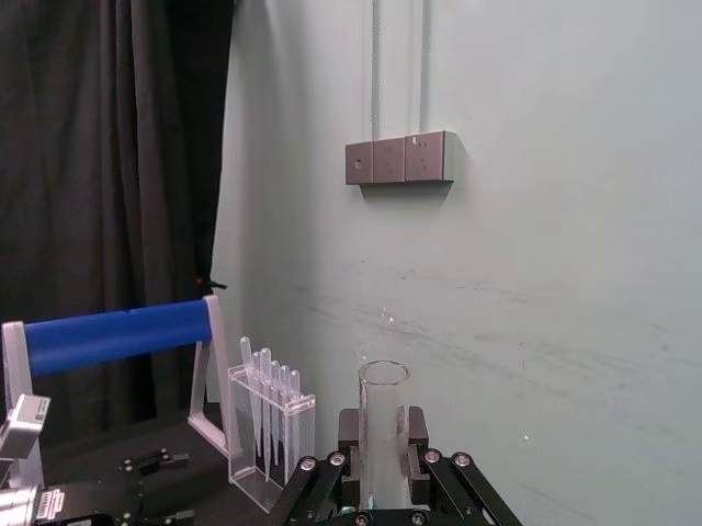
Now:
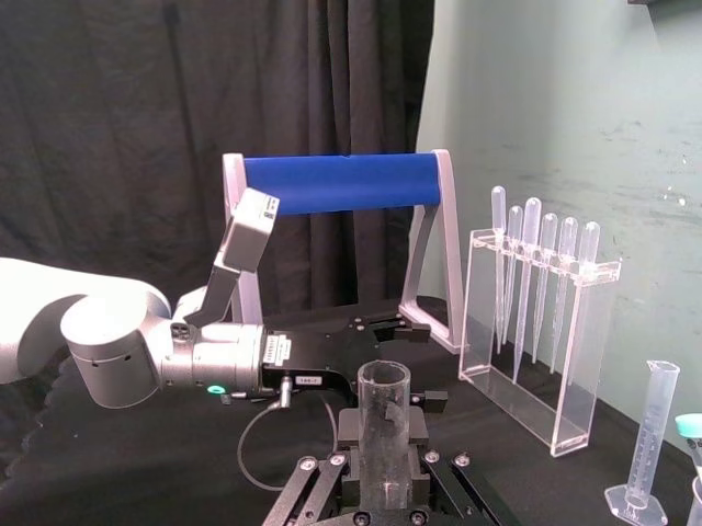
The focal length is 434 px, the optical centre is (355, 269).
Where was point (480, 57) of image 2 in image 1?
[262, 190]
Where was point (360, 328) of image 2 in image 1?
[128, 468]
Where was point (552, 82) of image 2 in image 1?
[311, 221]
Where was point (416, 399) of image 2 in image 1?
[168, 521]
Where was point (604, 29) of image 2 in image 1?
[338, 193]
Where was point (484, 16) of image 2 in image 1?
[262, 160]
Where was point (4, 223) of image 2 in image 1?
out of view
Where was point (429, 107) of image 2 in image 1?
[225, 220]
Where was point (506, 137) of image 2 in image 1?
[284, 256]
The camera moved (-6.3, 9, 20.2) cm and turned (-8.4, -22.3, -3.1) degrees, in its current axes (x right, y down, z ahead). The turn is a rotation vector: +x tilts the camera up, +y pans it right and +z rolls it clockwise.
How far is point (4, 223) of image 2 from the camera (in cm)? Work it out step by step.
Match in image 1: out of view, so can't triangulate
Estimated depth ≈ 104.2 cm
